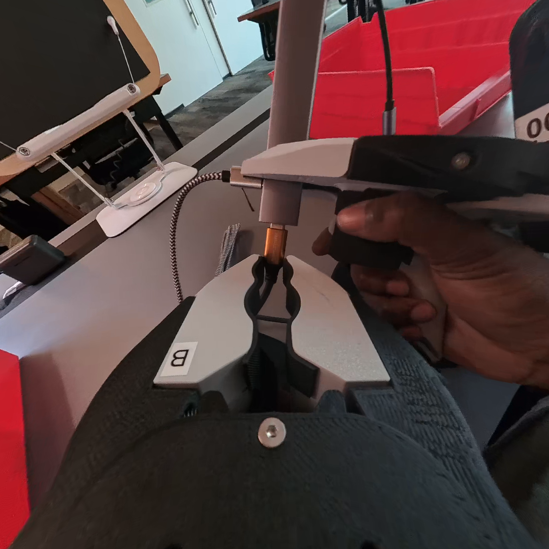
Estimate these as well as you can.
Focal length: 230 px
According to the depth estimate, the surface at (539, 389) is 5.4 inches from the camera.
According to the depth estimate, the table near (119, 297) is 13.0 inches from the camera.
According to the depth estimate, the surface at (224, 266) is 11.5 inches from the camera.
